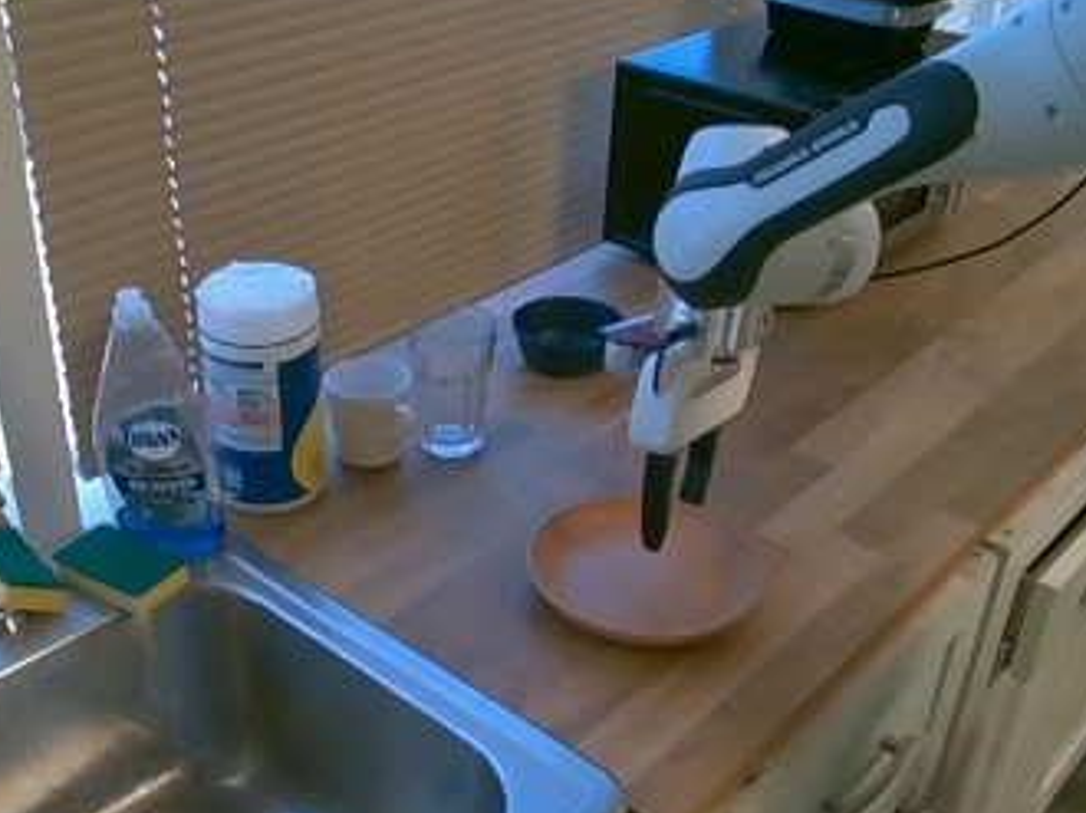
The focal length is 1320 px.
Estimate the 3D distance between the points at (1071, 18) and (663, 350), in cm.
36.3
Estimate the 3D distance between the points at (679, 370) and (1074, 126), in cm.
33.2
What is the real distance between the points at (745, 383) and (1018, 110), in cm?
42.2
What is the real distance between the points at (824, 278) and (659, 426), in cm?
16.5
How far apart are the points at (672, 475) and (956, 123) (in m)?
0.38
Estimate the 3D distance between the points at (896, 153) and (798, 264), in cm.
13.9
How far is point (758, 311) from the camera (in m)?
1.06
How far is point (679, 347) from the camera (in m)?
1.04
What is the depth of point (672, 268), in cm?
93.9
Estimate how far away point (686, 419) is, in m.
1.05
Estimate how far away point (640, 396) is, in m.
1.03
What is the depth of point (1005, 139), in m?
0.79
